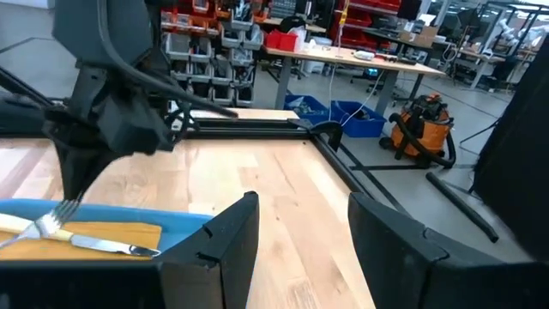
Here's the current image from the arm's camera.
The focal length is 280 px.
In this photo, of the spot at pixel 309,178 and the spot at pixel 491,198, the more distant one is the spot at pixel 491,198.
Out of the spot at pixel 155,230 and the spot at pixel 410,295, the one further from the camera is the spot at pixel 155,230.
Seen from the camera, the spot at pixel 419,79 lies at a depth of 378 centimetres.
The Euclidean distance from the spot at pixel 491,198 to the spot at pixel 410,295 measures 264 centimetres.
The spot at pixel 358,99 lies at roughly 353 centimetres from the camera.
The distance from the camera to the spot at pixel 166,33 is 193 centimetres.
